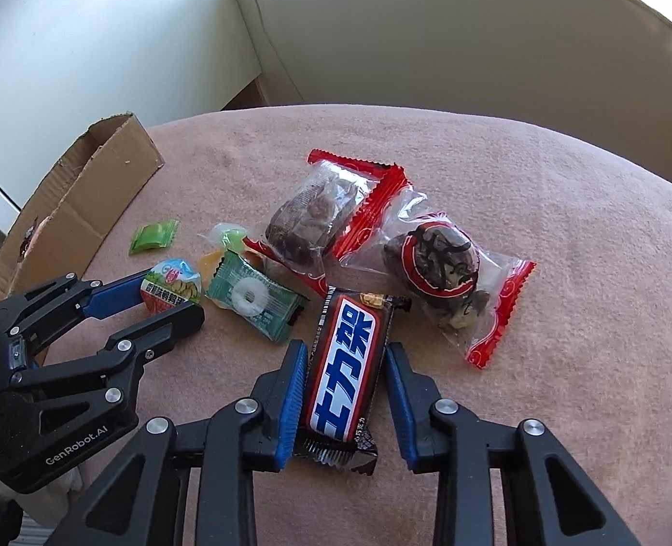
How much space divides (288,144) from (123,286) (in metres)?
0.155

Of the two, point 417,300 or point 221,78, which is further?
point 221,78

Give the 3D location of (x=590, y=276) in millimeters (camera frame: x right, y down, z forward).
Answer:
(136, 2, 116)

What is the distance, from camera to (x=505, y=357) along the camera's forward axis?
4.35 inches

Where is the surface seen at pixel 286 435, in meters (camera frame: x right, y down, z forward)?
(-0.014, 0.046, 0.074)

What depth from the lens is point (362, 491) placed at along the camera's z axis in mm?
96

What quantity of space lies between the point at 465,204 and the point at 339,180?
0.075 metres

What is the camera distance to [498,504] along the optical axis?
7.9 centimetres

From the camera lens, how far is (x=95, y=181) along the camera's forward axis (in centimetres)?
18.2

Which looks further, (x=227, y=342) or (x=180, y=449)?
(x=227, y=342)

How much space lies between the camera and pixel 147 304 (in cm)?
14.6

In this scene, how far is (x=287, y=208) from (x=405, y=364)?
0.279 ft

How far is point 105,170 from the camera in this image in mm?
188

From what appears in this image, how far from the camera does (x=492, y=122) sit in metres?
0.186

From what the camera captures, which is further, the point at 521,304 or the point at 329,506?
the point at 521,304

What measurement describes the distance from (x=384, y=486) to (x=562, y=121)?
717 millimetres

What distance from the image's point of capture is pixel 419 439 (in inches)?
2.68

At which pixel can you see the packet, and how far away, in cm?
[174,284], 14.9 cm

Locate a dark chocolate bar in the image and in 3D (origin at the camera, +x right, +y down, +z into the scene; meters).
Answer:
(345,371), at (0.003, 0.036, 0.106)
